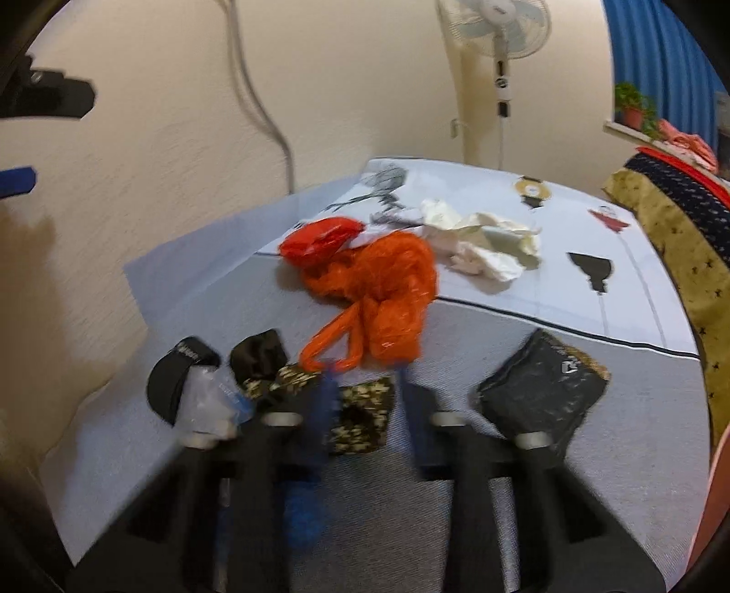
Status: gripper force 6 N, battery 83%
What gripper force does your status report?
6 N

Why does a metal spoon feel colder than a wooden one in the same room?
Metal conducts heat away from your hand faster than wood does.

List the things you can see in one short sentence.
I can see an orange plastic bag, a red wrapper, crumpled white material, some black items, a patterned wrapper, a fan, a potted plant and a blue curtain.

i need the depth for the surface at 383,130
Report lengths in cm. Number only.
49.6

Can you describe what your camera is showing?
Past my blurry dark gripper fingers, a grey and white surface holds crumpled bags, wrappers and small dark items, with a fan, a plant and a blue curtain in the background.

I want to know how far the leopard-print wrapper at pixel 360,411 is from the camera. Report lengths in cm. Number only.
10.6

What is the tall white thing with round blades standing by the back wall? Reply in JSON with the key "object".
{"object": "fan"}

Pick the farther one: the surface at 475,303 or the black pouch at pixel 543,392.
surface at 475,303

